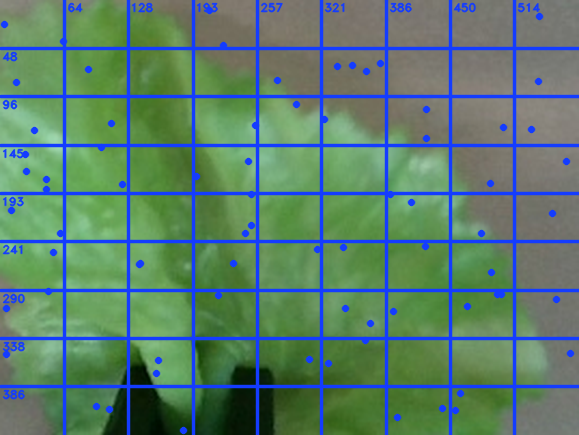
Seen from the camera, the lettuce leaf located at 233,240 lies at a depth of 14.5 cm.
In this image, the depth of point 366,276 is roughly 15.1 cm.
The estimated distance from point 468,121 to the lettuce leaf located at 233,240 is 4.8 cm.
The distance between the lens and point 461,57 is 14.6 cm.
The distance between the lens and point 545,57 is 14.8 cm.
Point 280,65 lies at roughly 14.4 cm from the camera.
